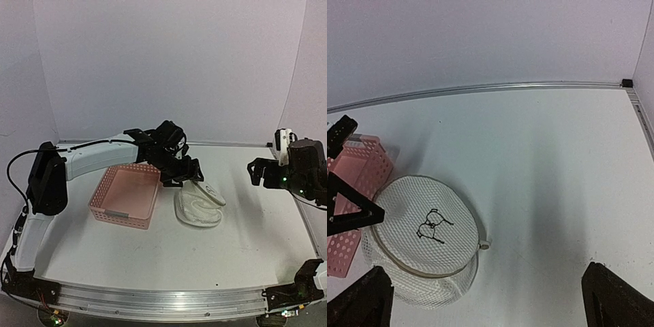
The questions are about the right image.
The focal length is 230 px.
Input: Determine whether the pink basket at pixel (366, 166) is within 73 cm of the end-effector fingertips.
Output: Yes
